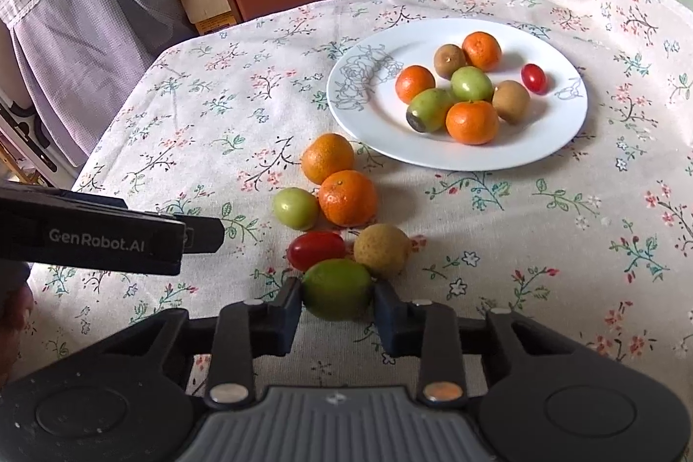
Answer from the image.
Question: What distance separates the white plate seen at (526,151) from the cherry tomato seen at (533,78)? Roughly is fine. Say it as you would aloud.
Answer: Seventy-eight millimetres.

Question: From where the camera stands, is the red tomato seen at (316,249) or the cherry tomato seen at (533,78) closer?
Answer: The red tomato.

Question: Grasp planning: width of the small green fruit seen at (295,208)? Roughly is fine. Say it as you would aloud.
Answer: Twenty-nine millimetres.

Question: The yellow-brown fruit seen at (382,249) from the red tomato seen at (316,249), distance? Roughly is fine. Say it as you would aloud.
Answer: Thirty-six millimetres.

